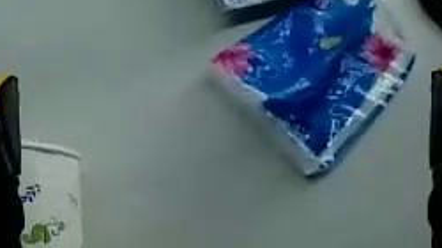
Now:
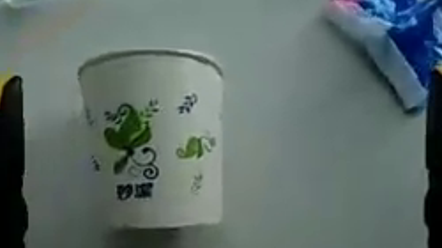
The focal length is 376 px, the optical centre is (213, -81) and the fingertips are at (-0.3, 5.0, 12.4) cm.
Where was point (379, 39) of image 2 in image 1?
[258, 107]
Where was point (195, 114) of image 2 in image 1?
[39, 202]
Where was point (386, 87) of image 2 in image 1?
[277, 154]
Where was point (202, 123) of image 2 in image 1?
[48, 210]
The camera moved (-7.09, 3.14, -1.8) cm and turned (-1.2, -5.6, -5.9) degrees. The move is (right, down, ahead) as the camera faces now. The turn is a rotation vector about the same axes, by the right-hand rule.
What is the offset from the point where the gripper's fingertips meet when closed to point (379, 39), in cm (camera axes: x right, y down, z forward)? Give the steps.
Match in image 1: (258, 107)
Lens distortion: too large to triangulate
Estimated depth ≈ 21.6 cm
Right of the camera ≈ 10.7 cm
Down from the camera ≈ 7.7 cm
Offset = (right, down, depth) - fingertips = (10.7, 7.7, 21.6) - (-0.3, 5.0, 12.4) = (11.0, 2.7, 9.2) cm
If I closed now, would that point be between the fingertips? no
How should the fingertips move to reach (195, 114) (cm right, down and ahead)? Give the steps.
Match in image 1: (39, 202)
Lens distortion: too large to triangulate
Estimated depth ≈ 14.7 cm
Right of the camera ≈ -0.8 cm
Down from the camera ≈ 8.4 cm
Offset = (right, down, depth) - fingertips = (-0.8, 8.4, 14.7) - (-0.3, 5.0, 12.4) = (-0.5, 3.4, 2.3) cm
If I closed now, would that point be between the fingertips? no
